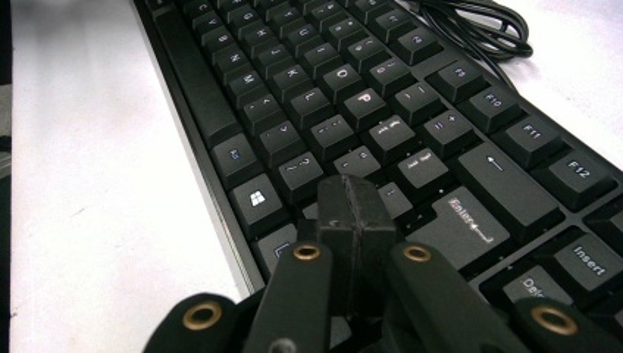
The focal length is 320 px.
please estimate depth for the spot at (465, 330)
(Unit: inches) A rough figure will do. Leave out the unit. 2
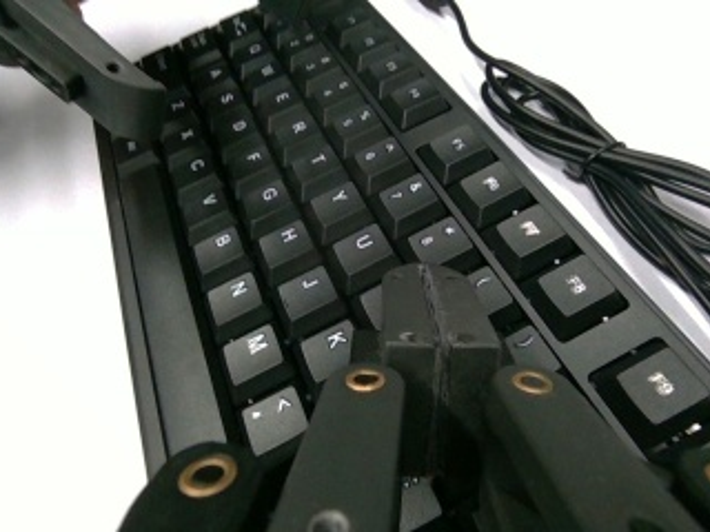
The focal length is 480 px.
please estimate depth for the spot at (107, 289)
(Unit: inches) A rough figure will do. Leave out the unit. 7
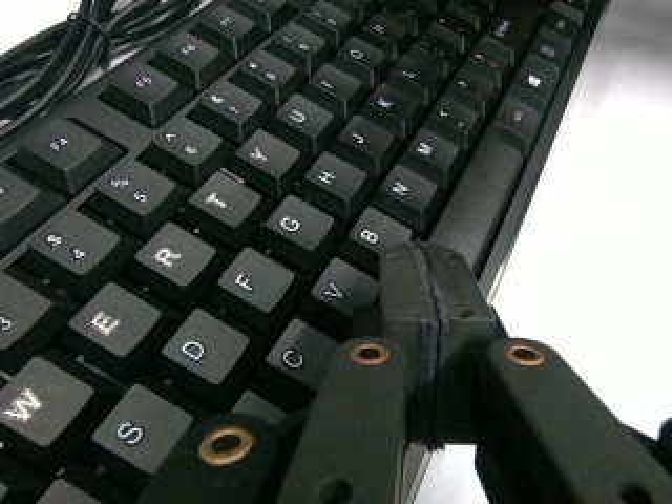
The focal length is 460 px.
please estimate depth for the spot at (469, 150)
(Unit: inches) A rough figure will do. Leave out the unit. 6
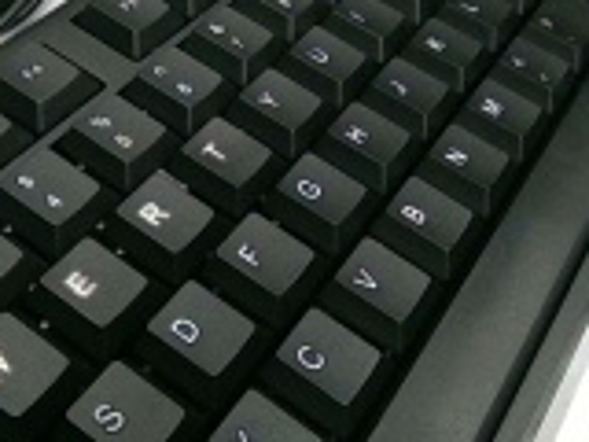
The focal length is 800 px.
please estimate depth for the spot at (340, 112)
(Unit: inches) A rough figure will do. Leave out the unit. 7
